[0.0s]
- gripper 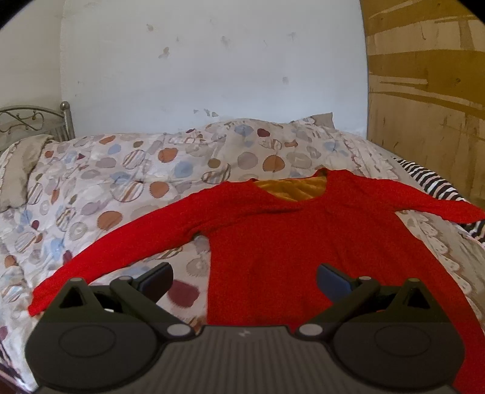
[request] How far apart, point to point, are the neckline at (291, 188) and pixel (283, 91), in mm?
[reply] 1128 millimetres
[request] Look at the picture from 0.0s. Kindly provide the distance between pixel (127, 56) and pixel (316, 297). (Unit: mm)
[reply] 1749 millimetres
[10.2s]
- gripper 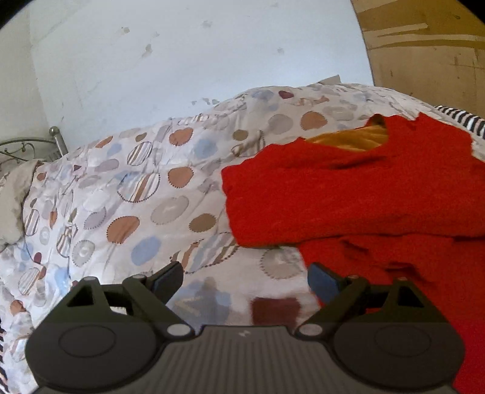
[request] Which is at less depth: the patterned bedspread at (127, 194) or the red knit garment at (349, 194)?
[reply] the red knit garment
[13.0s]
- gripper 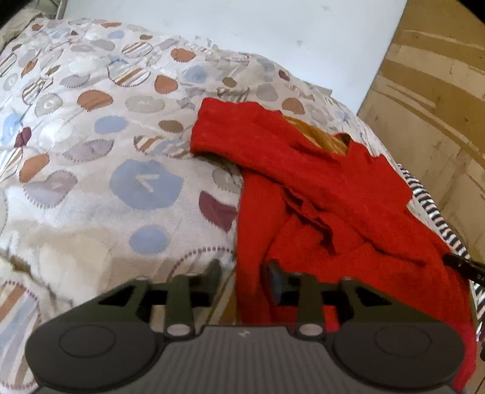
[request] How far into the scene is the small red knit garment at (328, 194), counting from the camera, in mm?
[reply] 233 millimetres
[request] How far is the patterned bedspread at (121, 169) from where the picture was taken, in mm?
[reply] 196 millimetres
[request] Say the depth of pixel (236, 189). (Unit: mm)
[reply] 236 millimetres
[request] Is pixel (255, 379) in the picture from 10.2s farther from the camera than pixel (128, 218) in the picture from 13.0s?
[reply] no
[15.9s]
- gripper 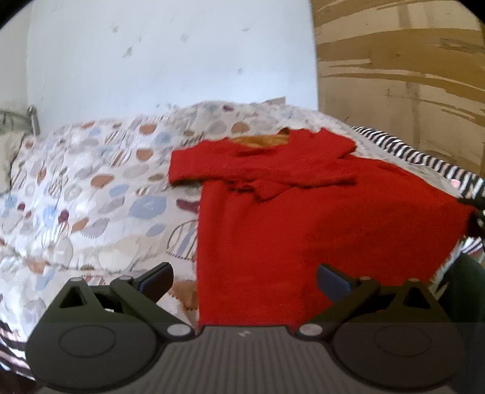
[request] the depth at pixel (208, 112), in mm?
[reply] 725 millimetres
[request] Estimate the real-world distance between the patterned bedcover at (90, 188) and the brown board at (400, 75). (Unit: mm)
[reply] 1298 millimetres
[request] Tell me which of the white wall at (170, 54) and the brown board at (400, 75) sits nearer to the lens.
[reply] the brown board
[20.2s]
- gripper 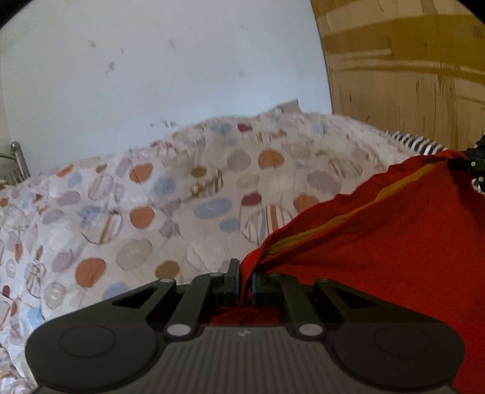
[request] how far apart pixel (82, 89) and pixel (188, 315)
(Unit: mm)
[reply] 1577 millimetres
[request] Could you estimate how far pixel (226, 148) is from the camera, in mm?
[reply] 530 millimetres
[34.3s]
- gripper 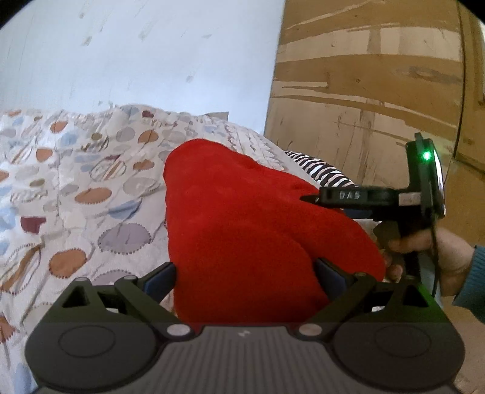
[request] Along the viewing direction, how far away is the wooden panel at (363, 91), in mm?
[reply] 788 millimetres
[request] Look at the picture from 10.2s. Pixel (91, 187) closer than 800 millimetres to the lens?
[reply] yes
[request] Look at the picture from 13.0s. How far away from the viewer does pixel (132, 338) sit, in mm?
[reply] 50 millimetres
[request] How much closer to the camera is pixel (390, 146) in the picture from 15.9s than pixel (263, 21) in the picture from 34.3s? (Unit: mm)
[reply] 551 millimetres
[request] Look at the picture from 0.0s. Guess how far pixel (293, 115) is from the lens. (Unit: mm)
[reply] 1394 millimetres
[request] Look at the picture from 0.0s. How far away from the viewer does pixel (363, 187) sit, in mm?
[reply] 464 millimetres
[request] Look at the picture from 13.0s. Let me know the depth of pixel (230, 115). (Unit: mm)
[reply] 324 millimetres
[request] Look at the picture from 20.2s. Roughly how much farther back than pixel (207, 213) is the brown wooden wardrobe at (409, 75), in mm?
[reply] 287 millimetres
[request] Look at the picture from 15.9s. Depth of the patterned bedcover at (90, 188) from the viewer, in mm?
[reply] 433 millimetres
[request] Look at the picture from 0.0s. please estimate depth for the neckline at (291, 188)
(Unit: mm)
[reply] 471 millimetres
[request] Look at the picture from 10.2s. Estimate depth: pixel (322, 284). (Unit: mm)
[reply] 119 millimetres
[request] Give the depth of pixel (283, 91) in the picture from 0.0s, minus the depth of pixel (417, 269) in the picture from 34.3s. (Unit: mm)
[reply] 1139 millimetres
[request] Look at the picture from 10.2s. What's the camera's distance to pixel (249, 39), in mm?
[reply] 1066 millimetres
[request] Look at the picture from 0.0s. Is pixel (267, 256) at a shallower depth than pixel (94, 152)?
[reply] yes
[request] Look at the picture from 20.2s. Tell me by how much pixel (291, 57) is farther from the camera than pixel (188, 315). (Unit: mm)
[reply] 1144 millimetres
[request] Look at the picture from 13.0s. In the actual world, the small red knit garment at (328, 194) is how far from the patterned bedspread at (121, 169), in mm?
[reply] 217 millimetres
